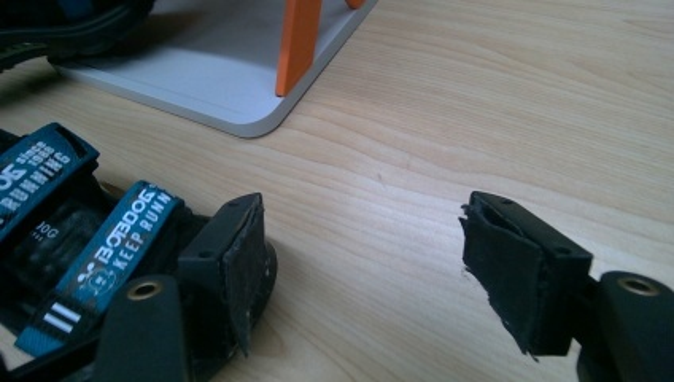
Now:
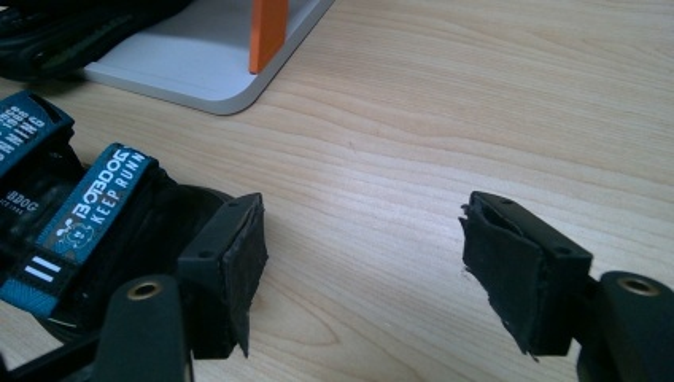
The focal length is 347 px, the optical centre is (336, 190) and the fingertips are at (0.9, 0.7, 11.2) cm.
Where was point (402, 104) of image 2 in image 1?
[435, 135]
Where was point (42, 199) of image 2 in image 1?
[62, 227]
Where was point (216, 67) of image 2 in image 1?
[242, 87]
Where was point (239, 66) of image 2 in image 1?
[265, 87]
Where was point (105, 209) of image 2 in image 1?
[128, 253]
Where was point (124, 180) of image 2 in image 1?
[149, 223]
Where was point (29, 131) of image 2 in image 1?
[54, 168]
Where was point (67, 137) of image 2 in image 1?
[92, 169]
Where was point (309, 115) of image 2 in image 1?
[335, 142]
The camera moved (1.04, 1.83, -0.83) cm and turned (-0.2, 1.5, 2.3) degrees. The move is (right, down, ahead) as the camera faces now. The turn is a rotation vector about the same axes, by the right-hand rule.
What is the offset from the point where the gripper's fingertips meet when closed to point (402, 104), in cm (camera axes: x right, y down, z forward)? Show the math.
Same point in image 1: (435, 135)
Lens distortion: small
With the camera's turn undone = (435, 135) rotated by (0.2, -1.5, -2.3) degrees = (423, 130)
Disparity in y = 130 - 104 = 26 px
Pixels from centre = 130 - 190 = -60 px
Depth = (focal length * move down - pixels from centre * move ahead) / disparity = (347 * 1.83 - (-60) * (-0.83)) / 26 = (635.01 - 49.8) / 26 = 585.21 / 26 = 22.5 cm
Right of the camera = (x - centre x) * depth / focal length = (402 - 336) * 22.5 / 347 = 4.3 cm
Down from the camera = (y - centre y) * depth / focal length = (104 - 190) * 22.5 / 347 = -5.6 cm
From the fingertips = (right, down, depth) - fingertips = (4.3, -5.6, 22.5) - (0.9, 0.7, 11.2) = (3.4, -6.3, 11.3) cm
Between the fingers? no
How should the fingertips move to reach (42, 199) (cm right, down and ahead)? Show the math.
Same point in image 1: (62, 227)
Lens distortion: small
With the camera's turn undone = (62, 227) rotated by (0.2, -1.5, -2.3) degrees = (49, 238)
Disparity in y = 238 - 199 = 39 px
Pixels from centre = 238 - 190 = 48 px
Depth = (focal length * move down - pixels from centre * move ahead) / disparity = (347 * 1.83 - 48 * (-0.83)) / 39 = (635.01 - (-39.84)) / 39 = 674.85 / 39 = 17.3 cm
Right of the camera: about -14.8 cm
Down from the camera: about 0.5 cm
From the fingertips = (right, down, depth) - fingertips = (-14.8, 0.5, 17.3) - (0.9, 0.7, 11.2) = (-15.7, -0.2, 6.1) cm
Between the fingers? no
